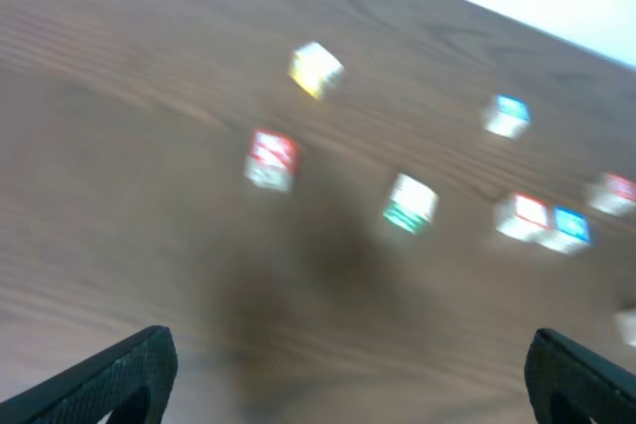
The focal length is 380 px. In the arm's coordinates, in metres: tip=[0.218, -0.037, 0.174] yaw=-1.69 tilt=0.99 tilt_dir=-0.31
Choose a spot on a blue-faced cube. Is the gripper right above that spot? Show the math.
Blue-faced cube: at (505, 116)
Spot straight below the gripper: (264, 393)
Gap right in the picture ≈ 0.226 m
Gap up in the picture ≈ 0.281 m
Picture right, in the arm's axes = (cos(yaw), sin(yaw)) = (cos(-1.69), sin(-1.69)) = (-0.119, -0.993)
Picture up, in the arm's axes = (-sin(yaw), cos(yaw)) = (0.993, -0.119)
Move = gap right · picture right + gap up · picture up = 0.226 · (-0.119, -0.993) + 0.281 · (0.993, -0.119) = (0.252, -0.258) m
New position = tip + move = (0.218, -0.037) + (0.252, -0.258) = (0.470, -0.295) m
Length of the move = √(0.252² + (-0.258)²) = 0.361 m
Lined up (within 0.02 m)? 0.361 ≥ 0.02, so no
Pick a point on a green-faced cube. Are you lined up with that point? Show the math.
Green-faced cube: at (409, 211)
Spot straight below the gripper: (264, 393)
Gap right in the picture ≈ 0.100 m
Gap up in the picture ≈ 0.139 m
Picture right, in the arm's axes = (cos(yaw), sin(yaw)) = (cos(-1.69), sin(-1.69)) = (-0.119, -0.993)
Picture up, in the arm's axes = (-sin(yaw), cos(yaw)) = (0.993, -0.119)
Move = gap right · picture right + gap up · picture up = 0.100 · (-0.119, -0.993) + 0.139 · (0.993, -0.119) = (0.126, -0.116) m
New position = tip + move = (0.218, -0.037) + (0.126, -0.116) = (0.344, -0.153) m
Length of the move = √(0.126² + (-0.116)²) = 0.171 m
Lined up (within 0.02 m)? 0.171 ≥ 0.02, so no
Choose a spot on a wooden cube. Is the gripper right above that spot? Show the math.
Wooden cube: at (613, 194)
Spot straight below the gripper: (264, 393)
Gap right in the picture ≈ 0.348 m
Gap up in the picture ≈ 0.203 m
Picture right, in the arm's axes = (cos(yaw), sin(yaw)) = (cos(-1.69), sin(-1.69)) = (-0.119, -0.993)
Picture up, in the arm's axes = (-sin(yaw), cos(yaw)) = (0.993, -0.119)
Move = gap right · picture right + gap up · picture up = 0.348 · (-0.119, -0.993) + 0.203 · (0.993, -0.119) = (0.160, -0.370) m
New position = tip + move = (0.218, -0.037) + (0.160, -0.370) = (0.378, -0.407) m
Length of the move = √(0.160² + (-0.370)²) = 0.403 m
Lined up (within 0.02 m)? 0.403 ≥ 0.02, so no
